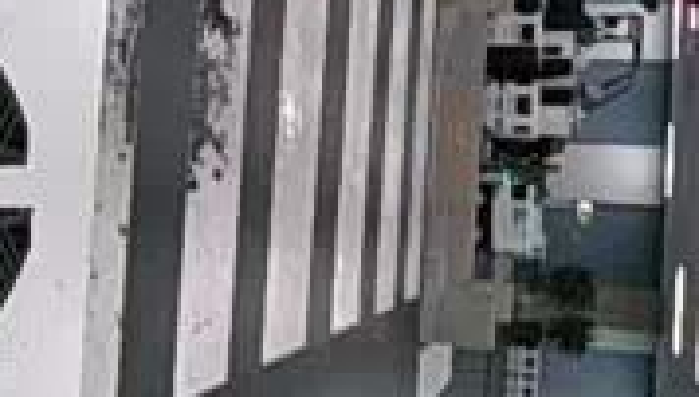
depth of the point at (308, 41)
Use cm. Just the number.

344.9

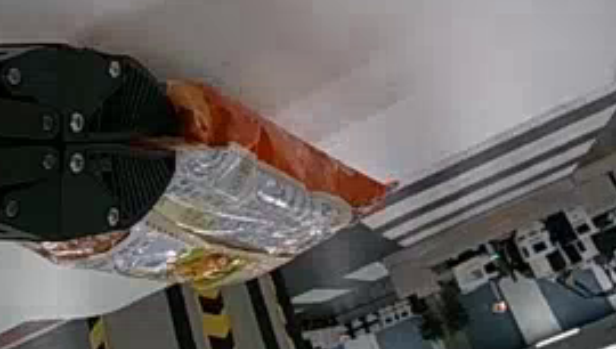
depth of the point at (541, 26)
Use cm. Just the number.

40.0

